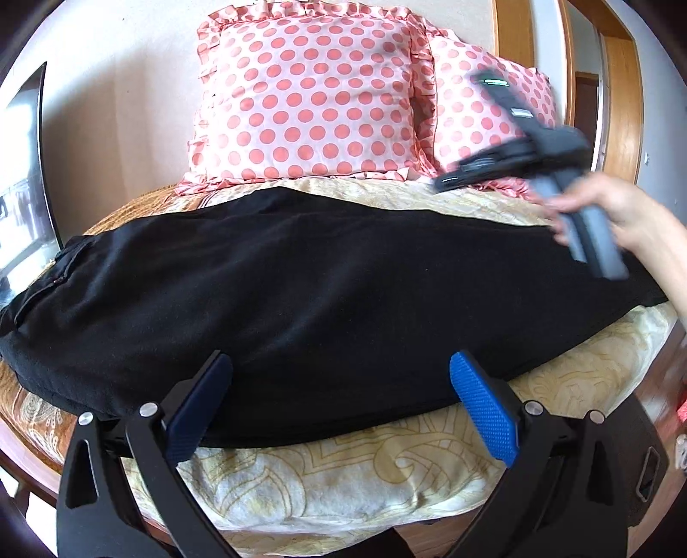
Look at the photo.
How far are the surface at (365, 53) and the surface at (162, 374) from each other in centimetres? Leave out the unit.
58.2
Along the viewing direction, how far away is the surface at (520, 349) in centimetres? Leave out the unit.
12.4
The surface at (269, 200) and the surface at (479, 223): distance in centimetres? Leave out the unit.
23.3
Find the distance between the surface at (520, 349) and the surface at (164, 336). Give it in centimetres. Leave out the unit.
20.2
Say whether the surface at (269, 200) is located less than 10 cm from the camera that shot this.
Nope.
